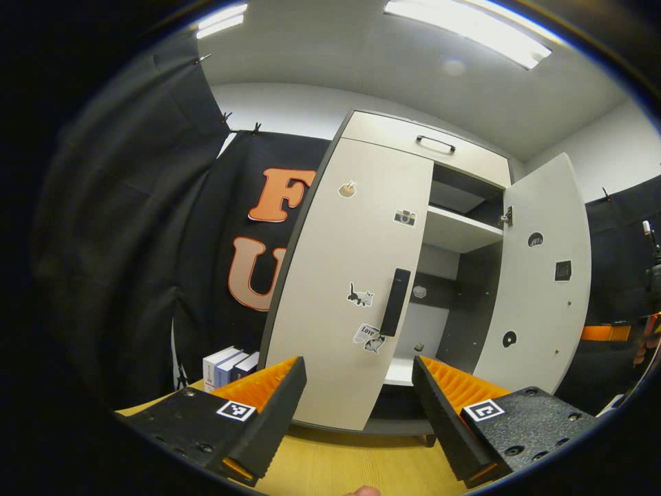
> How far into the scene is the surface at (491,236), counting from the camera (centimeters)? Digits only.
47.1
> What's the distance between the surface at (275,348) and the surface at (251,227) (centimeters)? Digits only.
64.3
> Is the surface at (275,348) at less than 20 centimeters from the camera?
no
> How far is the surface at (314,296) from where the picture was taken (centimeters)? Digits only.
42.4
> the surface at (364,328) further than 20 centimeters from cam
yes
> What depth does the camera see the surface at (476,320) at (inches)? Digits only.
18.9
